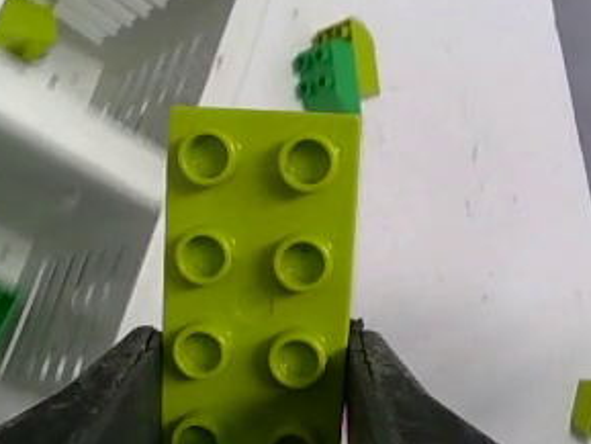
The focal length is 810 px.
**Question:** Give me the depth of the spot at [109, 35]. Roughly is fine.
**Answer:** 36 cm.

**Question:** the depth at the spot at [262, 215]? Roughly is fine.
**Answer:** 14 cm.

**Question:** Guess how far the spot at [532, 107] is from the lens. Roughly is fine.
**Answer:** 69 cm.

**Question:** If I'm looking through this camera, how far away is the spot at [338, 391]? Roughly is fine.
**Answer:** 14 cm.

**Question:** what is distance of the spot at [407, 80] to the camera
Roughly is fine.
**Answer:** 58 cm.

